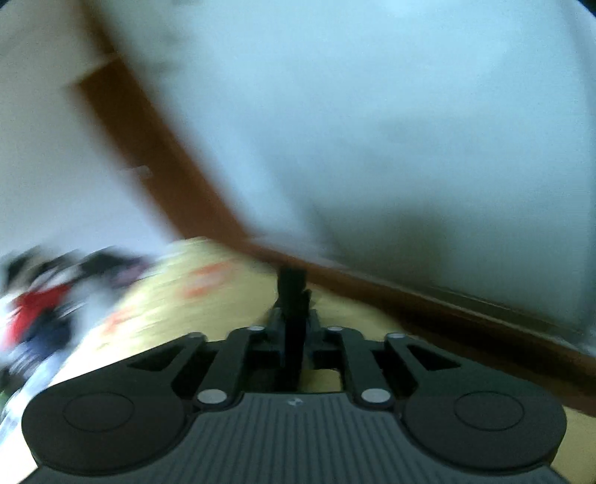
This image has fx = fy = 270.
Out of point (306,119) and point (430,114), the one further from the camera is point (306,119).
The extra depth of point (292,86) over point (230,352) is 41.4 cm.
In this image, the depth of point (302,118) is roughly 55.1 cm.
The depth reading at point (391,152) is 44.4 cm.
